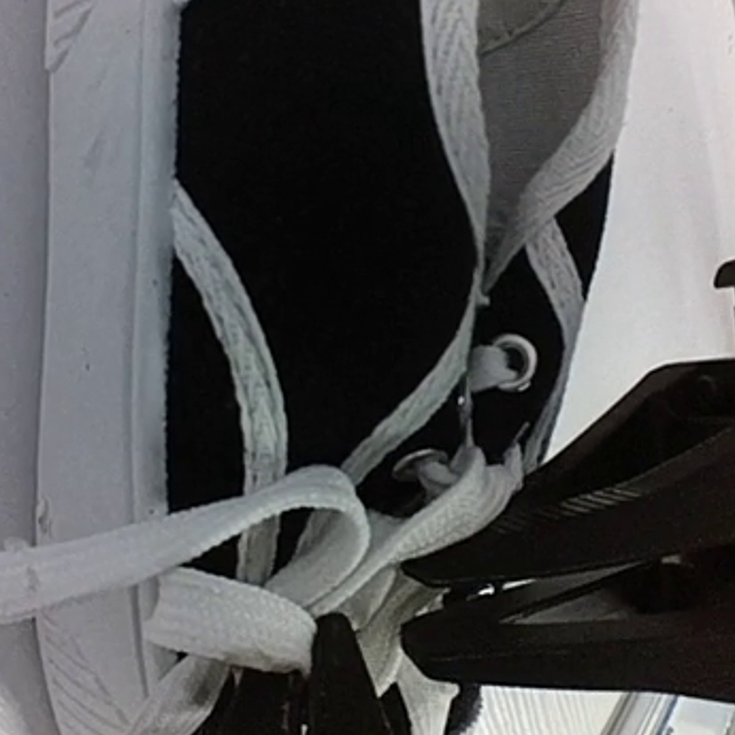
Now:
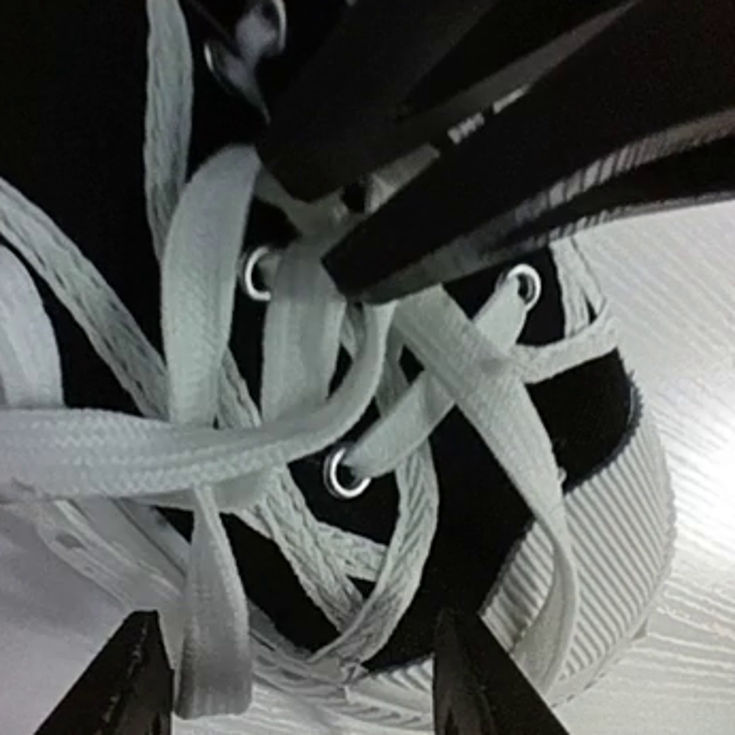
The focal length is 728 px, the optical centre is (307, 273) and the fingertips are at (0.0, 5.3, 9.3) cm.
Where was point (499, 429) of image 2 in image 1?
[426, 728]
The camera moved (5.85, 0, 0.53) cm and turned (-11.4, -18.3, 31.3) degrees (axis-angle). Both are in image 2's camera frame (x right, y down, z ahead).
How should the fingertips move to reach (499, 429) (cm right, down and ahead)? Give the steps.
Same point in image 1: (426, 728)
Lens distortion: too large to triangulate
Depth ≈ 9.9 cm
Right of the camera = (x − centre x) × depth / focal length = (499 − 307) × 9.9 / 728 = 2.6 cm
Down from the camera = (y − centre y) × depth / focal length = (429 − 273) × 9.9 / 728 = 2.1 cm
Offset = (right, down, depth) − fingertips = (2.6, 2.1, 9.9) − (0.0, 5.3, 9.3) = (2.6, -3.2, 0.6) cm
Between the fingers? no
